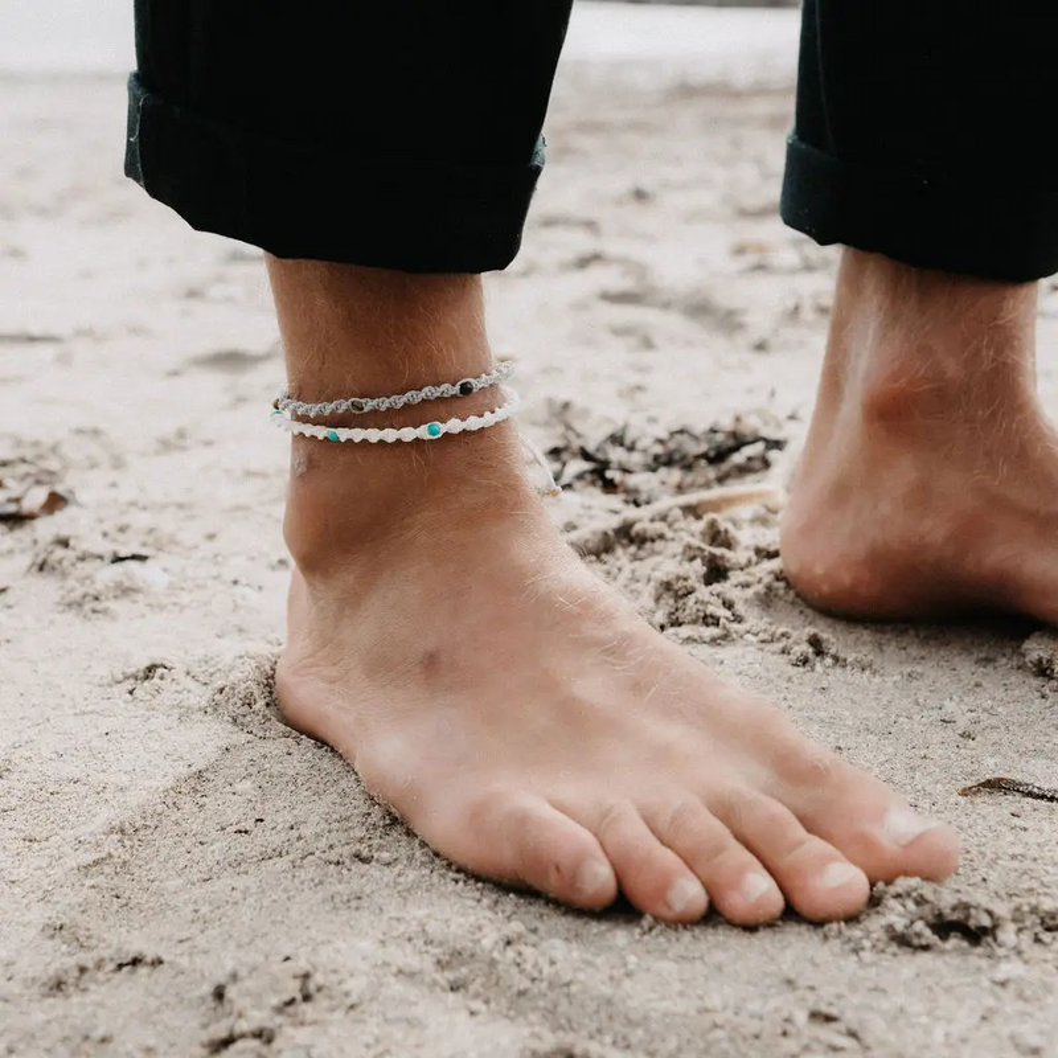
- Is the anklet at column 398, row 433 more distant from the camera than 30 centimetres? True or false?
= true
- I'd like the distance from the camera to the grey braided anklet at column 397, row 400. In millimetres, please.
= 635
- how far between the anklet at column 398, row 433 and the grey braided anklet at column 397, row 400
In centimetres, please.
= 1.1
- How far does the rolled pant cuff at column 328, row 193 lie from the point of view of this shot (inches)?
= 22.5
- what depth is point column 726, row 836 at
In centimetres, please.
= 57.3
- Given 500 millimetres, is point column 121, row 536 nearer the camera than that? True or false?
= false
